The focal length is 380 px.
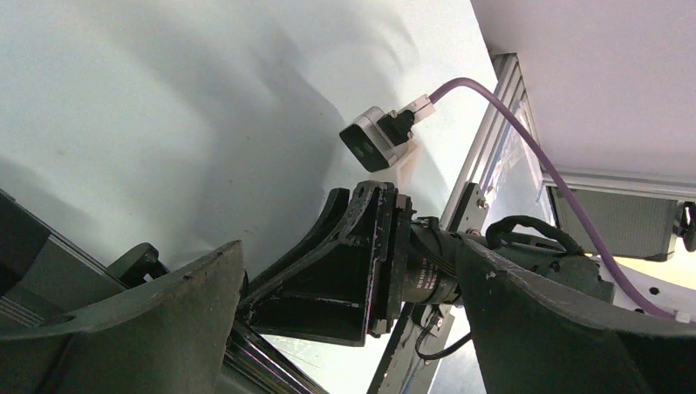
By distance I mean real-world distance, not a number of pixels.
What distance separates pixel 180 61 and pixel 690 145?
709 millimetres

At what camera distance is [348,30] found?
0.977ft

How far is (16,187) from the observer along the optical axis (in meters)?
0.163

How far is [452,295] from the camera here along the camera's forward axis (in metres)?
0.272

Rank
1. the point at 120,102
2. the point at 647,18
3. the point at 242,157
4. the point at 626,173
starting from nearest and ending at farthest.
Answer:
the point at 120,102 → the point at 242,157 → the point at 647,18 → the point at 626,173

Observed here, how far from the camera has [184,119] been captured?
0.700 feet

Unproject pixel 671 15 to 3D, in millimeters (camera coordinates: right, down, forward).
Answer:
(367, -206, 422)

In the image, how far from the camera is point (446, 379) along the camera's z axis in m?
0.529

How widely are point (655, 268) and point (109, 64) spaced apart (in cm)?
102.8

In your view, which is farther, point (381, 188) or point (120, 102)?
point (381, 188)

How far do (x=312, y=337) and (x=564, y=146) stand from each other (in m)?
0.650

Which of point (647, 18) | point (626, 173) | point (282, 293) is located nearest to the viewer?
point (282, 293)

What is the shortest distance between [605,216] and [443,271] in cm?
73.1

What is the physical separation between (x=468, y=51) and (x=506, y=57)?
0.148 m

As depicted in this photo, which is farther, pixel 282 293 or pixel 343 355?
pixel 343 355

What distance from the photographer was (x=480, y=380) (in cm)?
63.6

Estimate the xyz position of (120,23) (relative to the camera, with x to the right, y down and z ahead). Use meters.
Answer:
(-0.112, -0.085, 0.184)

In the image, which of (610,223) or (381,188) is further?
(610,223)

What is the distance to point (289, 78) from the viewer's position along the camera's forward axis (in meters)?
0.263

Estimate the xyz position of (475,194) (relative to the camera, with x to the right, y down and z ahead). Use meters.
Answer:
(0.169, -0.003, 0.496)

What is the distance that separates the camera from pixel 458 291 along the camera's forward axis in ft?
0.892

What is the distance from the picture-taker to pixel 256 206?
0.846ft
